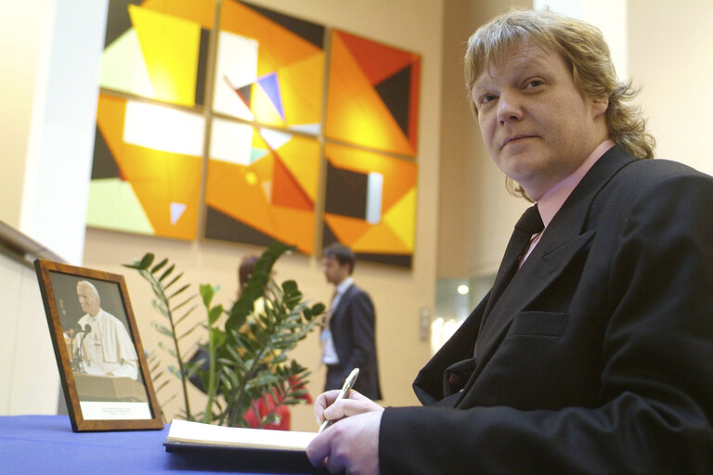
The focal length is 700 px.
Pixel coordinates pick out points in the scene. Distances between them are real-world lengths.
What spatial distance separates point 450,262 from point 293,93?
262cm

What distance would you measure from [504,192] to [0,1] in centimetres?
515

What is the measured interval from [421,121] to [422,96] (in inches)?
11.2

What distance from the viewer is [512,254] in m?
1.45

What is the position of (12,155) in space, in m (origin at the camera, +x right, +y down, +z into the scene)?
(-1.60, -0.38, 3.24)

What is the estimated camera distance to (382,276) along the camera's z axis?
716 centimetres

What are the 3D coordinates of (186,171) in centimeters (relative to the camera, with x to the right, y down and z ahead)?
(-151, -59, 620)

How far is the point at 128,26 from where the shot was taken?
608cm

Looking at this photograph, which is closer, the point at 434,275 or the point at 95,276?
the point at 95,276

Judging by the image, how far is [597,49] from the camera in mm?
1413

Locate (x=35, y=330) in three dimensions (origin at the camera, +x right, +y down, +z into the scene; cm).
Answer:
(-118, 34, 257)

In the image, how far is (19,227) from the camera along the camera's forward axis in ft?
10.6

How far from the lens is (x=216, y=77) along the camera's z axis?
650 cm

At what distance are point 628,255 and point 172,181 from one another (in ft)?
18.2

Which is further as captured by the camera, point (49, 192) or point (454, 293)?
point (454, 293)

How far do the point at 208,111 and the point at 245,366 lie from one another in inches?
169

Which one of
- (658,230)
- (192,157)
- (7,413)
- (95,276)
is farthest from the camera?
(192,157)

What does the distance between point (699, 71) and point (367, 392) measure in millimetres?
3037

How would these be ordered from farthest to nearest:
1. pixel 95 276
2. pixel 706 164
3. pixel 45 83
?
pixel 45 83 > pixel 706 164 > pixel 95 276

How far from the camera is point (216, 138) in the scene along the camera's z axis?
639 centimetres

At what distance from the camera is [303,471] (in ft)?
3.31

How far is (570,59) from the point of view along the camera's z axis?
139 cm

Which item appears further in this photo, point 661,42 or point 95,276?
point 661,42
